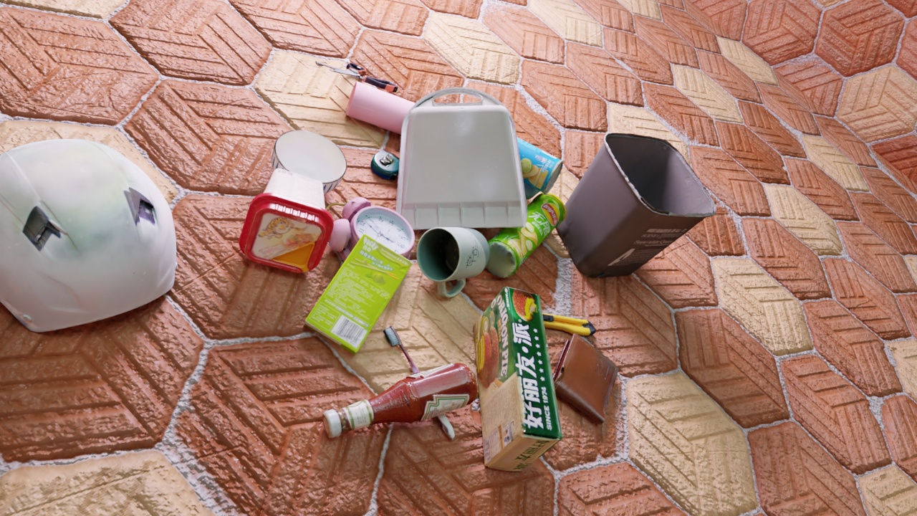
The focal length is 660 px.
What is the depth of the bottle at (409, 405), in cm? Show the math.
Edge pixels: (324, 423), (475, 381)
True span ≈ 20.6 cm
Span in the image = √((475 − 324)² + (423 − 381)²) = 157 px
Depth = focal length × true span / span in the image = 660 × 20.6 / 157 = 86.6 cm
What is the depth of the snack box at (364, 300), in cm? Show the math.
Edge pixels: (386, 247), (328, 338)
True span ≈ 15.3 cm
Span in the image = √((386 − 328)² + (338 − 247)²) = 108 px
Depth = focal length × true span / span in the image = 660 × 15.3 / 108 = 93.5 cm
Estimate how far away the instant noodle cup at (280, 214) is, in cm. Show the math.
Edge pixels: (304, 176), (274, 267)
True span ≈ 14.0 cm
Span in the image = √((304 − 274)² + (267 − 176)²) = 96 px
Depth = focal length × true span / span in the image = 660 × 14.0 / 96 = 96.2 cm
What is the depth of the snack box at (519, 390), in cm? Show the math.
Edge pixels: (506, 286), (521, 470)
True span ≈ 26.5 cm
Span in the image = √((521 − 506)² + (470 − 286)²) = 185 px
Depth = focal length × true span / span in the image = 660 × 26.5 / 185 = 94.5 cm
